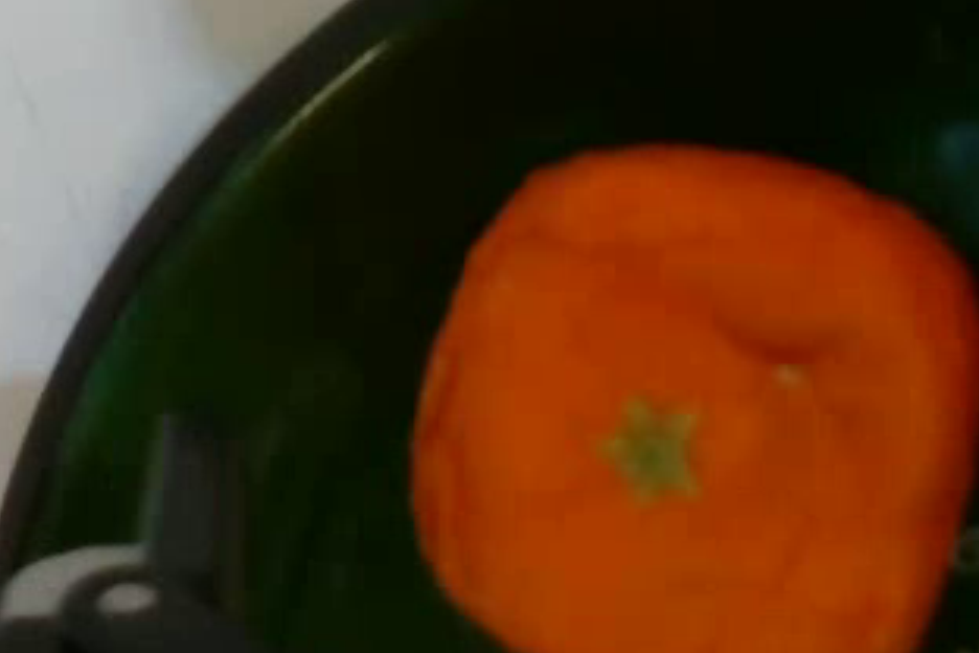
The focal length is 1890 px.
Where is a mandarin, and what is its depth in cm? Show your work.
Position in the image: (707, 422)
Opposite edges: (428, 359), (967, 494)
Size in the image = √((967 − 428)² + (494 − 359)²) = 556 px
True size ≈ 5.3 cm
Distance from the camera = focal length × true size / size in the image = 1890 × 5.3 / 556 = 18.0 cm
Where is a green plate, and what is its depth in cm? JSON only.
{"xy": [265, 233], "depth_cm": 20.2}
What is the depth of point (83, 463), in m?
0.207
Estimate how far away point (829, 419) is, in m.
0.183
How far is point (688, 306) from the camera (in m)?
0.187
